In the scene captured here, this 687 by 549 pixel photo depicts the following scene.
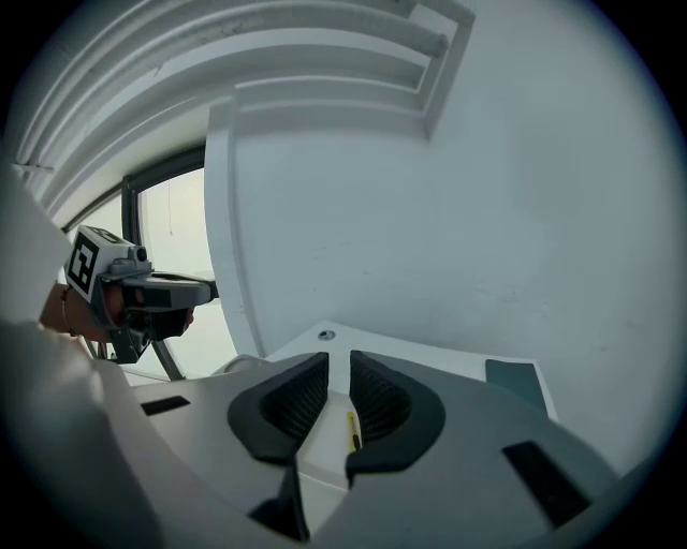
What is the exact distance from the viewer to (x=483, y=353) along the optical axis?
48.8 centimetres

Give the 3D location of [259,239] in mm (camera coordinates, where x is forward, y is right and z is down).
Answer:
(605, -342, -131)

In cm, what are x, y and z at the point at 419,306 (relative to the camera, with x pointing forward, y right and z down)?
(80.5, 39.7, 18.1)

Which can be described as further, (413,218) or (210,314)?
(210,314)

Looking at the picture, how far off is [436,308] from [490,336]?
1.067ft

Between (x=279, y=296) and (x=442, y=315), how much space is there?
78.9 cm

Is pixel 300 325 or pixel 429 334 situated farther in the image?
pixel 429 334

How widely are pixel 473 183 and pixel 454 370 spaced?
640mm

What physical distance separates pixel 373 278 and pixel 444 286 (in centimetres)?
35.9

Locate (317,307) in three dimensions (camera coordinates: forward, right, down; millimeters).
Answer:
(704, -119, 156)

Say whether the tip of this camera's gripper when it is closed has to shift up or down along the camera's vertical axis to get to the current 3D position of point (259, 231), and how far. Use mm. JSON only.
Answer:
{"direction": "up", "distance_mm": 218}

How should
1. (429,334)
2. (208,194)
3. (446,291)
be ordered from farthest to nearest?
(429,334) > (446,291) > (208,194)

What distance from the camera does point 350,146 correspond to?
23.47 inches

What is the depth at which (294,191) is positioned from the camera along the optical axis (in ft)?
1.949

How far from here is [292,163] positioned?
569 mm

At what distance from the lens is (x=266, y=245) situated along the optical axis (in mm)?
615

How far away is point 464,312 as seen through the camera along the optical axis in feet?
1.967

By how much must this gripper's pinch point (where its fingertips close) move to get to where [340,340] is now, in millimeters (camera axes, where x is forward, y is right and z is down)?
(446, -5, 191)

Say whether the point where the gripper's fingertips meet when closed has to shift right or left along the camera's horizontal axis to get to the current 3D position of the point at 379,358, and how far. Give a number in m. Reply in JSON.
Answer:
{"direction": "right", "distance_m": 0.029}

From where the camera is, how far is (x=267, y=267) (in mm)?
633

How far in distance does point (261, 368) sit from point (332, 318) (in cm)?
67.6

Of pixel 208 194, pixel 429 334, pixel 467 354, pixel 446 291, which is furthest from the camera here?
pixel 429 334

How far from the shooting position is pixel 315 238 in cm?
64.7

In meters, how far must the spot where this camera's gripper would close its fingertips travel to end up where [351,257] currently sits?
0.597

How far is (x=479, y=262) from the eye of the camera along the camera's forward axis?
51.2cm

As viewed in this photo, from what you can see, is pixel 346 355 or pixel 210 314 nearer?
pixel 346 355

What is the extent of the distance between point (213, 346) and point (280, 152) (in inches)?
49.44
